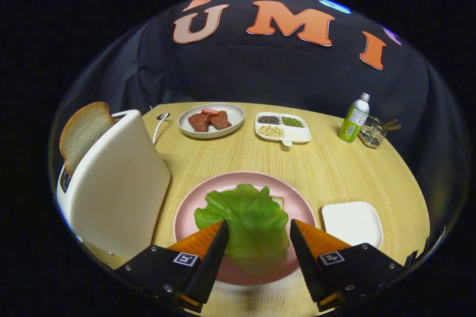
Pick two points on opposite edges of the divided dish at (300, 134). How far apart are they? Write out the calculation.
Physical span ≈ 16.5 cm
Edge pixels: (254, 124), (310, 134)
Span in the image = √((310 - 254)² + (134 - 124)²) = 57 px
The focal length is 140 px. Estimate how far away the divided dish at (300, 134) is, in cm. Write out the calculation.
Depth = focal length · physical span / span in the image = 140 · 16.5 / 57 = 40.5 cm
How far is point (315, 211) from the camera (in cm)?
23.3
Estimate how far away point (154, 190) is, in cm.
17.0
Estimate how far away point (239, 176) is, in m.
0.24
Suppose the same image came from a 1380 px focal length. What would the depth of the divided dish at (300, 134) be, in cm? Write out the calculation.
Depth = focal length · physical span / span in the image = 1380 · 16.5 / 57 = 399.5 cm
